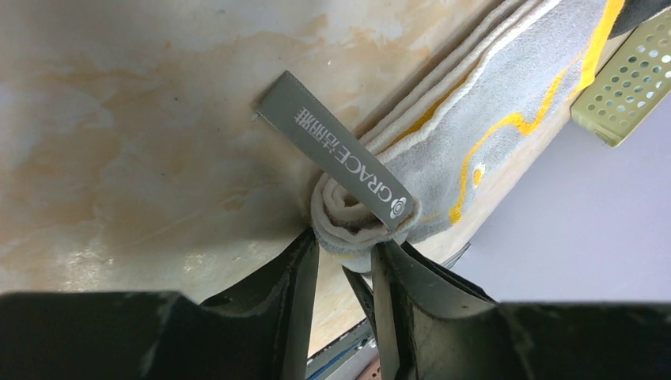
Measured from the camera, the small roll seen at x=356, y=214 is 12.4 cm away.
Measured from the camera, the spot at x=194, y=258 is 10.4 cm away.
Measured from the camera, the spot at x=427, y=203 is 18.0 cm away.
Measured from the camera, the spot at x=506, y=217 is 77.6 cm away.
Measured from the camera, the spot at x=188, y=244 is 9.8 cm away.
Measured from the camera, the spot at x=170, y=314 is 3.2 cm away.
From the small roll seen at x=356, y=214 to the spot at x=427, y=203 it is 6.8 cm.
